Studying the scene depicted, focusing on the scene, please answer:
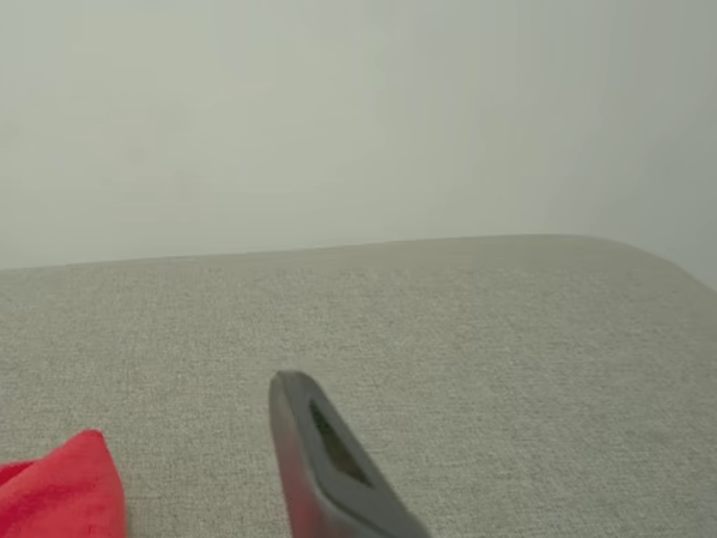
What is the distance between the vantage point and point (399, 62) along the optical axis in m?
0.649

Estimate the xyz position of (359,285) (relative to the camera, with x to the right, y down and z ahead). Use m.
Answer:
(0.000, 0.010, 0.442)

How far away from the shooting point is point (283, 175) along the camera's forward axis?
666 mm

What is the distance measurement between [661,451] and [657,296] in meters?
0.165

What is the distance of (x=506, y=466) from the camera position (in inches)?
11.89

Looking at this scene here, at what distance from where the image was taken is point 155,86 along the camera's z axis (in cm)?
60.0

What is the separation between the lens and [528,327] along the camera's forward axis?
1.347ft

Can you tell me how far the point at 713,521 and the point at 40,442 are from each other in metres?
0.265

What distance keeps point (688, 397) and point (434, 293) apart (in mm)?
134

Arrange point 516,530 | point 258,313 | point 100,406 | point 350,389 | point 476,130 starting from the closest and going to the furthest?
point 516,530, point 100,406, point 350,389, point 258,313, point 476,130

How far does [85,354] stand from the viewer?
343 millimetres

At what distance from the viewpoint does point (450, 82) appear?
0.668 meters

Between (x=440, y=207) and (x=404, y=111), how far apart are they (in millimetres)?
102

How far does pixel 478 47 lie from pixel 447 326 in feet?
1.132

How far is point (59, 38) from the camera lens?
1.844 ft

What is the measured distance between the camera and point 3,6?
0.538 metres

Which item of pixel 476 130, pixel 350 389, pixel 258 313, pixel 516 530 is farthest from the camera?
pixel 476 130

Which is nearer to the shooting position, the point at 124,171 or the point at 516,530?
the point at 516,530

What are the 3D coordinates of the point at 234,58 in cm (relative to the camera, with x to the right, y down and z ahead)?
(-10.6, -18.3, 61.0)

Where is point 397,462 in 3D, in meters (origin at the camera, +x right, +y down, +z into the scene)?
(0.016, 0.080, 0.295)

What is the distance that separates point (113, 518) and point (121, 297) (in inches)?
8.31

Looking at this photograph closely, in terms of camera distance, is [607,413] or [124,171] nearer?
[607,413]
